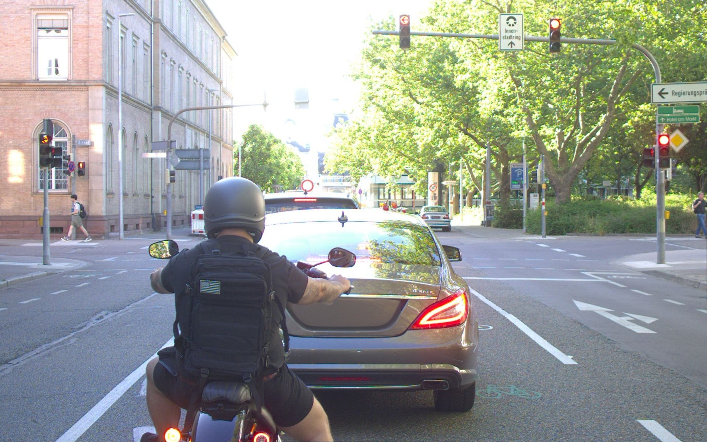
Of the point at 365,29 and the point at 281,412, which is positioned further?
the point at 365,29

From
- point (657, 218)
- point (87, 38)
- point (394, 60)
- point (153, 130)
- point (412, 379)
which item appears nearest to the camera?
point (412, 379)

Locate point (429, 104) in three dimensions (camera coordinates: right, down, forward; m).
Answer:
(4.46, -6.38, 72.20)

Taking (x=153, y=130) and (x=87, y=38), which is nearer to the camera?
(x=87, y=38)

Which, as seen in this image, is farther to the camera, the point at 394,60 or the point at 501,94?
the point at 394,60

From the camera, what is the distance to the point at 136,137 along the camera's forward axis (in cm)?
5384

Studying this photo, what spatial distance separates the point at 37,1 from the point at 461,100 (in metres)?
28.5

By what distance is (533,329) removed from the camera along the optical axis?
15.0m

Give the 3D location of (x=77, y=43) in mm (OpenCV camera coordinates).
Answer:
(-10624, -6664, 48986)

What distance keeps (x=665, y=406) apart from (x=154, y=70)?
5063 cm

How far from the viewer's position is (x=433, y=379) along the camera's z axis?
25.9 feet

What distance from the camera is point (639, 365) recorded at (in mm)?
11812

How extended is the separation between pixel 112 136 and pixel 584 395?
4011 centimetres

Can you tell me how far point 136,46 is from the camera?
2120 inches

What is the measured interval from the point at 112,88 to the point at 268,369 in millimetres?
44627

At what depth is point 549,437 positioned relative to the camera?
8.19m

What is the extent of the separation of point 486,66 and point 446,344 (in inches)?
2110

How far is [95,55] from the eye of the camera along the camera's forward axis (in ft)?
159

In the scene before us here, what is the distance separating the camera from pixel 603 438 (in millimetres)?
8148

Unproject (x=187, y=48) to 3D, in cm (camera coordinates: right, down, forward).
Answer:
(-873, -890, 6743)

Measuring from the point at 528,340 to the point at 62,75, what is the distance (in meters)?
37.9

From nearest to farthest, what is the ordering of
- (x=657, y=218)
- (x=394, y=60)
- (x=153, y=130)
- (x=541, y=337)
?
(x=541, y=337) → (x=657, y=218) → (x=153, y=130) → (x=394, y=60)

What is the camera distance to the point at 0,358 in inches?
498
